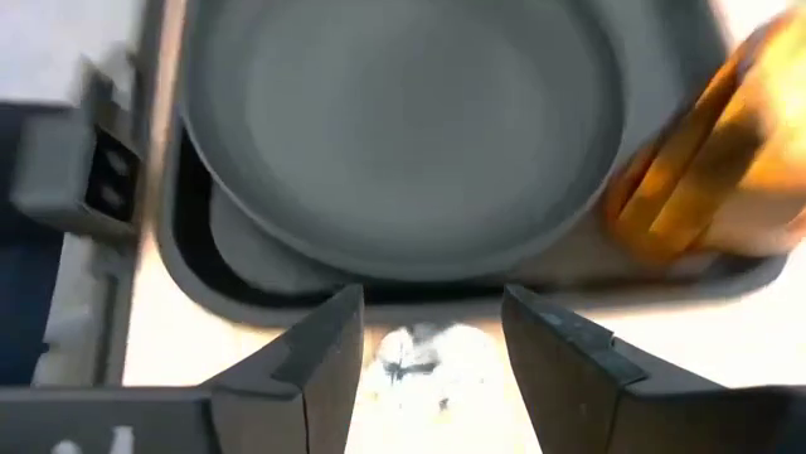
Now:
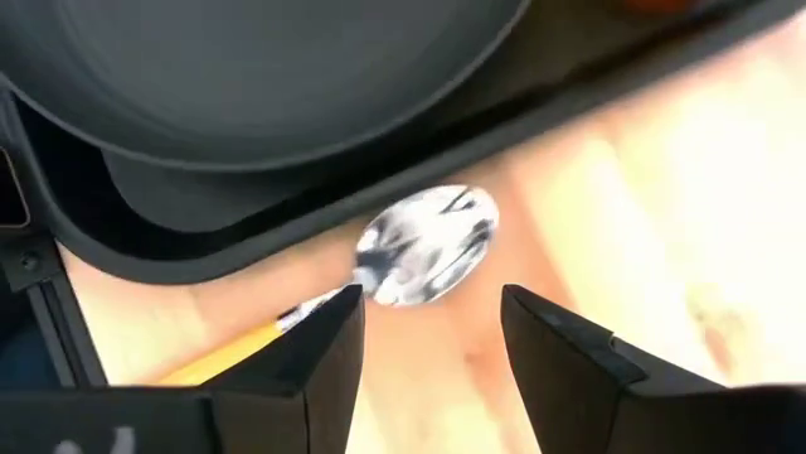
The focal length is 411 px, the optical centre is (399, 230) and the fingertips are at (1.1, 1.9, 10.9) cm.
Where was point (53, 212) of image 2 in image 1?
[165, 229]
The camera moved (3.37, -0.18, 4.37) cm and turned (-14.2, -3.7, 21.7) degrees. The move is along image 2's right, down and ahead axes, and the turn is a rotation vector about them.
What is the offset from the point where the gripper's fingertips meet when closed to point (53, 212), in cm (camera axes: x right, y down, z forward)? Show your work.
Match in image 1: (165, 229)
Lens distortion: small
With the camera's turn undone = (165, 229) rotated by (14.2, 3.7, -21.7) degrees = (194, 210)
Shift in x = 194 - 53 = 141 px
Pixels from centre = 194 - 399 = -205 px
Depth = (focal length · move right - pixels from centre · move ahead) / shift = (411 · 3.37 - (-205) · 4.37) / 141 = (1385.07 - (-895.85)) / 141 = 2280.92 / 141 = 16.2 cm
Right of the camera ≈ -13.8 cm
Down from the camera ≈ -0.7 cm
From the fingertips = (right, down, depth) - fingertips = (-13.8, -0.7, 16.2) - (1.1, 1.9, 10.9) = (-14.9, -2.6, 5.3) cm
Is that point where the fingertips would close? no
